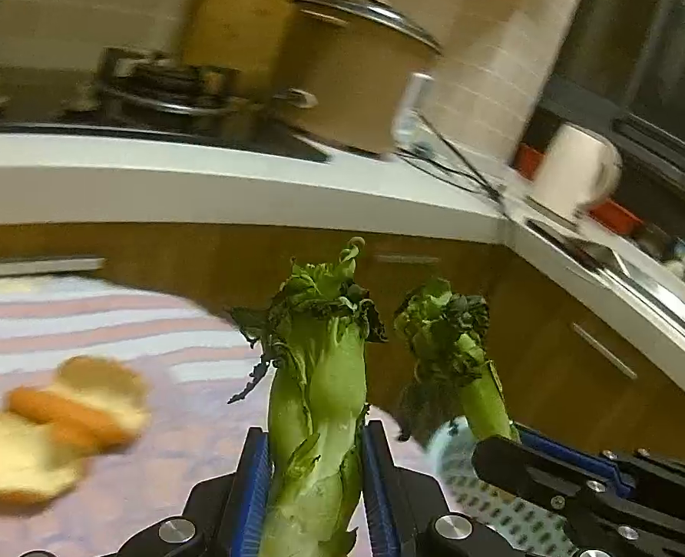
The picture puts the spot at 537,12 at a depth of 111.3 cm.
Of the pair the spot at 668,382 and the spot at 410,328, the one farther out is the spot at 668,382.
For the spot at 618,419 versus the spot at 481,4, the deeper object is the spot at 481,4.
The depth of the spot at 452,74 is 124.2 cm.
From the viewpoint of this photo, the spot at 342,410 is 11.4 cm away.
